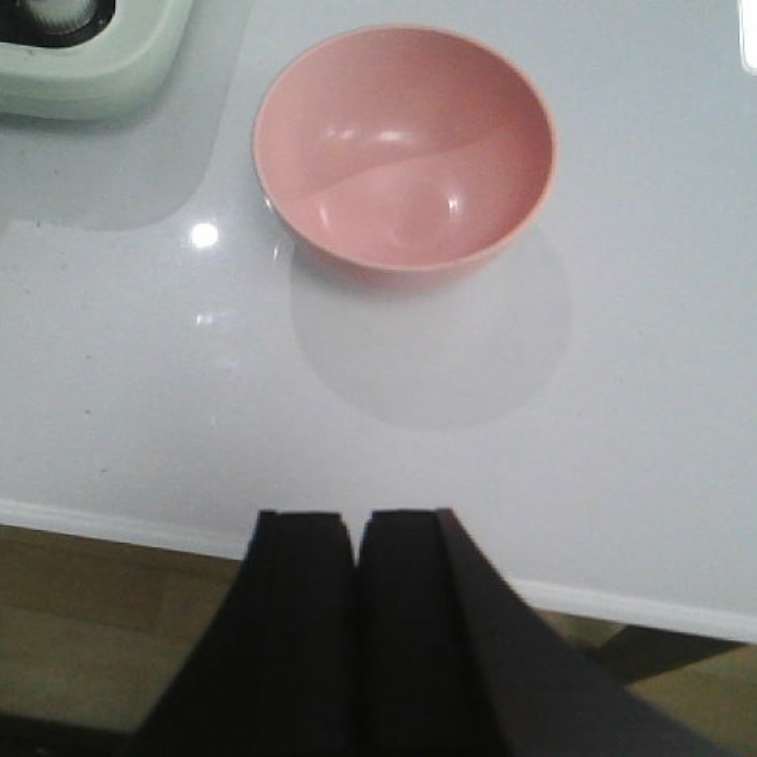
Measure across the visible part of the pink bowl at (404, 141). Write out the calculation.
Physical size ~ 13.2 cm
Edges: (254, 148), (552, 148)
Size in the image = 552 - 254 = 298 px
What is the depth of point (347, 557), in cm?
10.0
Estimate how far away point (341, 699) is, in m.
0.075
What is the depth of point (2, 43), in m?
0.364
